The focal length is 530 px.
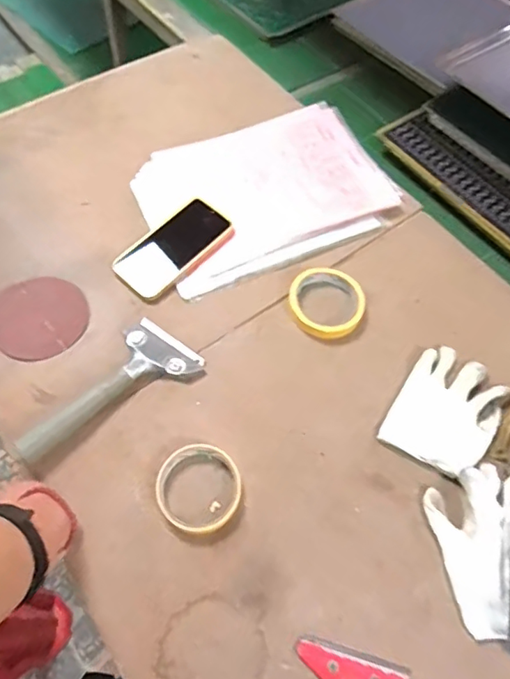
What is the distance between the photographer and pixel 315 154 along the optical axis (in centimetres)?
80.1

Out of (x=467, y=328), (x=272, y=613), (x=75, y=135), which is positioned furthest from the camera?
(x=75, y=135)

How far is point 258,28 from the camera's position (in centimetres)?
104.1

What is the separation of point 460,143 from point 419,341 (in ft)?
1.305

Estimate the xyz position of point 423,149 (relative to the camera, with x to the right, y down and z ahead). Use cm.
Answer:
(27.3, -30.9, 85.7)

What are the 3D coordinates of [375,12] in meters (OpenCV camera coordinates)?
(0.255, -0.690, 1.092)

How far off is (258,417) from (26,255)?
14.76 inches

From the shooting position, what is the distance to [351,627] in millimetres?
523

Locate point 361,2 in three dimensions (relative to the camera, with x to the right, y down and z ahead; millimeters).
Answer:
(223, -709, 1085)

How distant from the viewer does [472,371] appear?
25.58 inches

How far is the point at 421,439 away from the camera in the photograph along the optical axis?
1.978ft

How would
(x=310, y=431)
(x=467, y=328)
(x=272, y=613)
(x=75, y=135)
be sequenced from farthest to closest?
(x=75, y=135) → (x=467, y=328) → (x=310, y=431) → (x=272, y=613)

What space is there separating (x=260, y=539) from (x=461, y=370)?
1.015ft

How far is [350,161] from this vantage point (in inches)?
31.76

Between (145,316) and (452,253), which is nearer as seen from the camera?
(145,316)

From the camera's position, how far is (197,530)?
555 millimetres

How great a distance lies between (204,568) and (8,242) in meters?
0.482

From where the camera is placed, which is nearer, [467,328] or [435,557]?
[435,557]

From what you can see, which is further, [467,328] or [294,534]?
[467,328]

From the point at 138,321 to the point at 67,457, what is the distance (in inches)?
7.09

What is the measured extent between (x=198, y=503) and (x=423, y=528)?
9.13 inches

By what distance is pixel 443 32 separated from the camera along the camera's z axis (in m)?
1.108

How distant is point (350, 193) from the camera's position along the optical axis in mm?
776
